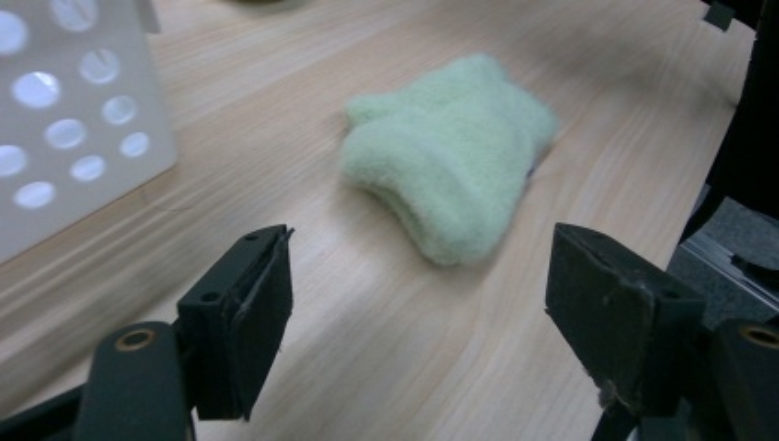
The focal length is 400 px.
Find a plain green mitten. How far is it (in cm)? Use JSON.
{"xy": [451, 151], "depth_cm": 15.5}
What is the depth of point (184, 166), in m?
0.15
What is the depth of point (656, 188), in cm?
20.7
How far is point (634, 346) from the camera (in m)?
0.07
